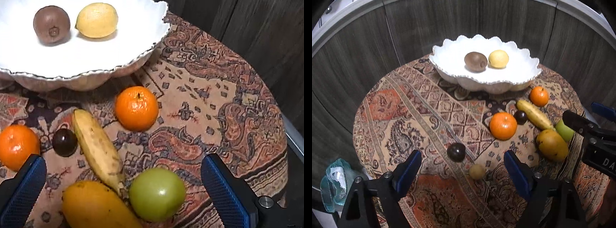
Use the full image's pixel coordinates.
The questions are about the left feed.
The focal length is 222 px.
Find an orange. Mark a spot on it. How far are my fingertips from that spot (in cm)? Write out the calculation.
Where the fingertips would meet: at (125, 155), depth ≈ 12.9 cm
Orange: at (137, 107), depth ≈ 22.6 cm
Ahead = object depth − fingertip depth = 22.6 − 12.9 = 9.7 cm
Right of the fingertips ≈ 1.3 cm
Down from the fingertips ≈ -2.3 cm
Total distance = √(ahead² + right² + down²) = √(9.7² + 1.3² + (-2.3)²) = 10.1 cm
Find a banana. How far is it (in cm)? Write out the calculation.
Location: (99, 145)
Opposite edges: (88, 163), (115, 146)
Size in pixels = √((115 − 88)² + (163 − 146)²) = 32 px
Real size ≈ 3.0 cm
Distance = focal length × real size ÷ size in pixels = 222 × 3.0 ÷ 32 = 20.8 cm
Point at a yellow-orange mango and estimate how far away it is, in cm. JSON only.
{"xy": [101, 217], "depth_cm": 15.2}
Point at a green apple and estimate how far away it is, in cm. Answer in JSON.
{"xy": [157, 193], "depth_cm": 16.3}
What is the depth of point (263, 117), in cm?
26.6
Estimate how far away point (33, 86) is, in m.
0.215
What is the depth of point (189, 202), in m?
0.194
